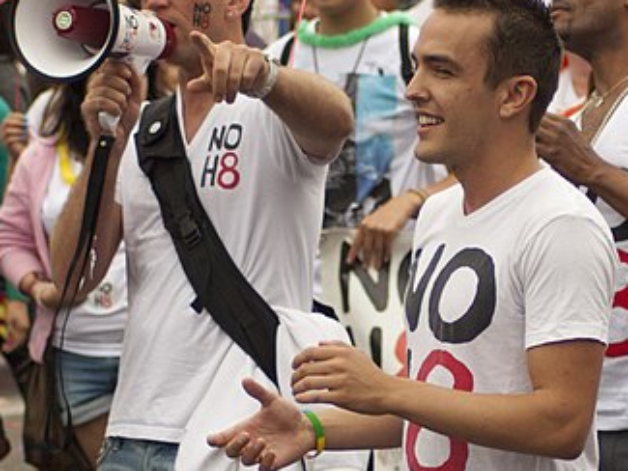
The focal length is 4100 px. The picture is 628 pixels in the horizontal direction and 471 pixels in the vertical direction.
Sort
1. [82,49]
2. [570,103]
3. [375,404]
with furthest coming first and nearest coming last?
[570,103] → [82,49] → [375,404]

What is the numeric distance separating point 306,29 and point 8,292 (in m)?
2.43

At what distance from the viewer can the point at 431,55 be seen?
7.84m

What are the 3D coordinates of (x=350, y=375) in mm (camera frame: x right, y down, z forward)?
(63, 241, 7041)

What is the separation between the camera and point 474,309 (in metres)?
7.59

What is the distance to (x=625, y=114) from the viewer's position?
969 cm

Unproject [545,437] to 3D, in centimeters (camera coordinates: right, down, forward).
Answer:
(41, 36, 731)

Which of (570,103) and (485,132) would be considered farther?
(570,103)

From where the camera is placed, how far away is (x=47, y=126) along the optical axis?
1357 cm

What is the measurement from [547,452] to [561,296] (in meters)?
0.29

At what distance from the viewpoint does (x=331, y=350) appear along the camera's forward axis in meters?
7.08

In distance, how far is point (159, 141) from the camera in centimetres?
899

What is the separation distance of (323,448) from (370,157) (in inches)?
226

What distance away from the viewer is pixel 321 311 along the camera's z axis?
9.70 meters

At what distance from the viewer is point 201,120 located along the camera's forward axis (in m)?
8.97

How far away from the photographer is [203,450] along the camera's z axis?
8.46 meters

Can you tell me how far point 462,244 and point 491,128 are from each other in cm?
23

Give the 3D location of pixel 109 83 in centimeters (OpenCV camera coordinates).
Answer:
(-44, -32, 877)

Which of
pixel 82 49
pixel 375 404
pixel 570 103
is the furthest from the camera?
pixel 570 103

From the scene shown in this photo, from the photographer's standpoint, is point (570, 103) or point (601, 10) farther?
point (570, 103)

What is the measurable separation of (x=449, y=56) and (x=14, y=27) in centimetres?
106

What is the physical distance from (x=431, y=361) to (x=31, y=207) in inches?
235

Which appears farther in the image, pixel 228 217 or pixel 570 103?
pixel 570 103
